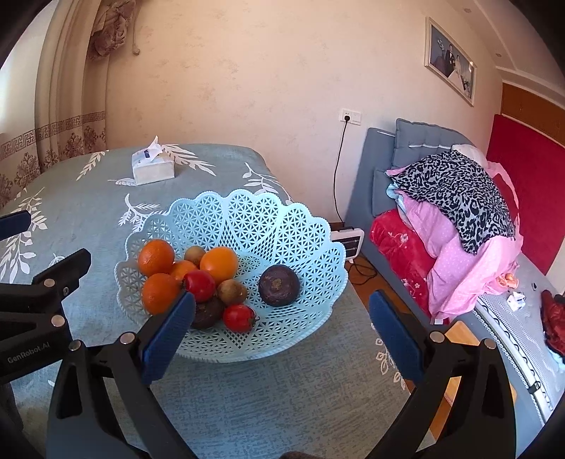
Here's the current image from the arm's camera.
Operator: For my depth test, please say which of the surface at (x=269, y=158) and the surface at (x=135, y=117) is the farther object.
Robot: the surface at (x=269, y=158)
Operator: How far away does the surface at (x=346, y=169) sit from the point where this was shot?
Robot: ~1.48 m
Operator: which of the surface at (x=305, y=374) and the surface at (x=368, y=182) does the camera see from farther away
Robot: the surface at (x=368, y=182)
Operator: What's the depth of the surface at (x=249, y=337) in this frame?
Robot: ~0.16 m
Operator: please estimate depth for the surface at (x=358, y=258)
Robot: ~1.49 m
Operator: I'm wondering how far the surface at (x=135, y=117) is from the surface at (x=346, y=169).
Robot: ~1.43 m
